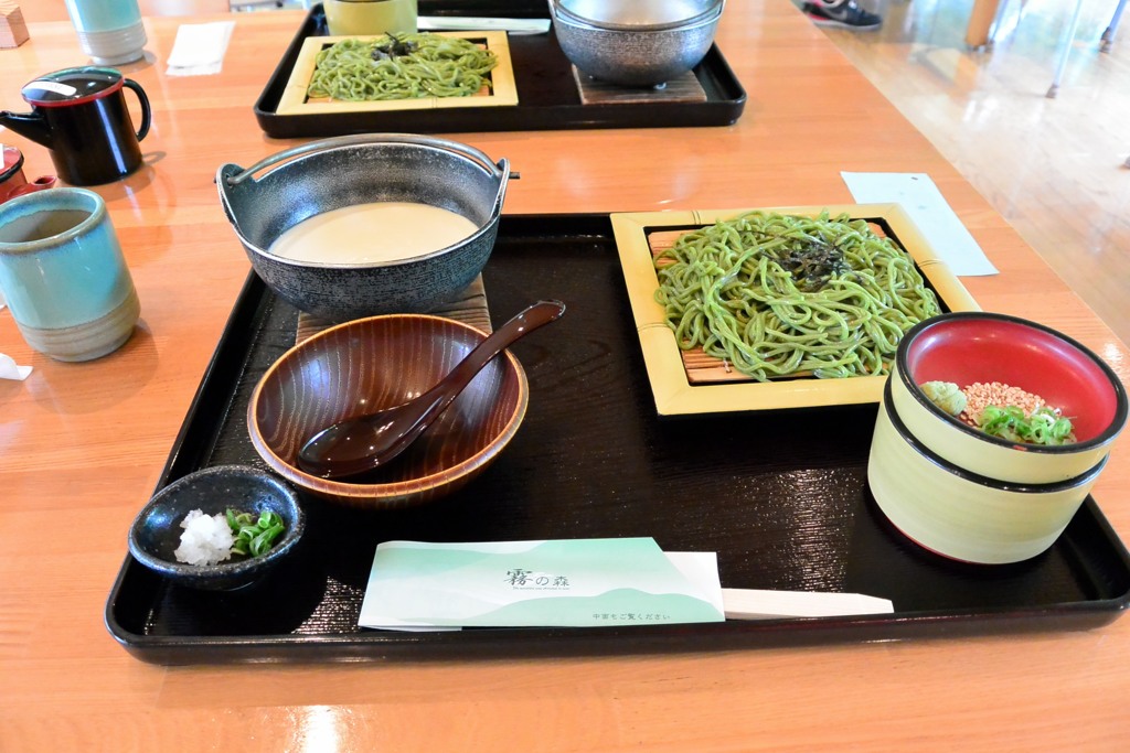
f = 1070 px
From the lens, the green tea soba noodle seen at (791,296) is about 54.6 cm away.
Pixel (925,587) and the small black ceramic dish seen at (215,502) sit about 29.9 cm from each other.
As far as I can tell, the wooden bowl seen at (383,384) is 51.3 cm from the camera.
The camera depth at the metal bowl seen at (354,185) is 60.2 cm.
From the lens, pixel (925,587) is about 44.2 cm away.
From where the picture was taken, the small black ceramic dish seen at (215,502) is about 44.8 cm away.
Seen from the camera, pixel (471,425) lies at a depth of 49.4 cm.
Looking through the camera, pixel (665,609) is about 42.4 cm away.
